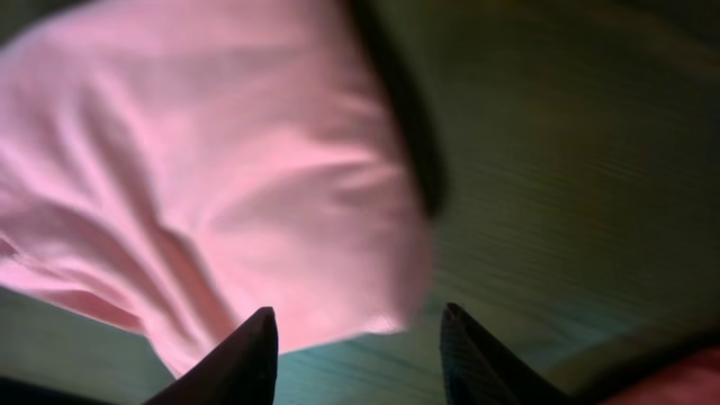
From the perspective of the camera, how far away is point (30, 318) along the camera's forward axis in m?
0.277

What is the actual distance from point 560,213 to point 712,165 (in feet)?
0.277

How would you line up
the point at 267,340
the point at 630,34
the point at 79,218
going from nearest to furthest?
the point at 267,340 → the point at 630,34 → the point at 79,218

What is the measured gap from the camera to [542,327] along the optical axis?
25.7 cm

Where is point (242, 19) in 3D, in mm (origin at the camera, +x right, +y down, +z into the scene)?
(-57, -91, 182)

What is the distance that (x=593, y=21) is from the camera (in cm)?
18.2

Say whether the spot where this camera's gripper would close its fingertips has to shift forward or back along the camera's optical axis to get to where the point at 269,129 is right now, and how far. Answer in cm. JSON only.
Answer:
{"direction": "forward", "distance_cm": 10.6}

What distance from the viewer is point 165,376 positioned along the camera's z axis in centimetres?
29.4

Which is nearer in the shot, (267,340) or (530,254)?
(267,340)

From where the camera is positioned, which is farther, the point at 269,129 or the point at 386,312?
the point at 386,312

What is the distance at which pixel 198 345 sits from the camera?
0.823 ft

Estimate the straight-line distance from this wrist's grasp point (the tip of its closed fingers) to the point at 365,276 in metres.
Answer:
0.132

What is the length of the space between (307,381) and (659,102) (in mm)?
298

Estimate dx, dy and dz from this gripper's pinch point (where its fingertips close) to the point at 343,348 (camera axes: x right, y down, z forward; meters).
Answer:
(-0.010, 0.076, 0.179)

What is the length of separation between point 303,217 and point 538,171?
141mm

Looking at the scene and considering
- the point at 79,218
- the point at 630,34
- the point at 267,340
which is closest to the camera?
the point at 267,340

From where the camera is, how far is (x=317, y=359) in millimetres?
279

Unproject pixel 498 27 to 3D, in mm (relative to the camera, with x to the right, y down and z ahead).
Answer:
(73, -88, 185)

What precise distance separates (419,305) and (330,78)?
0.532 feet

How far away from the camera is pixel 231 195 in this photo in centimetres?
21.9

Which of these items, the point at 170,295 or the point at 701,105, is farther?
the point at 170,295

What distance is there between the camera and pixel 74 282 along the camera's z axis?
0.817ft

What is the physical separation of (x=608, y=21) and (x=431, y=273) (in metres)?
0.170

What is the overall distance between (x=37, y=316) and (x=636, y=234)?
1.398ft

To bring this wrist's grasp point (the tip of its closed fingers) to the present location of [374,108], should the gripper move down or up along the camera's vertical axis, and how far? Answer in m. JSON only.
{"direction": "up", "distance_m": 0.085}

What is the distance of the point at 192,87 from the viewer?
19.7cm

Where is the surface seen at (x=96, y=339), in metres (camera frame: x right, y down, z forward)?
(-0.203, 0.108, 0.282)
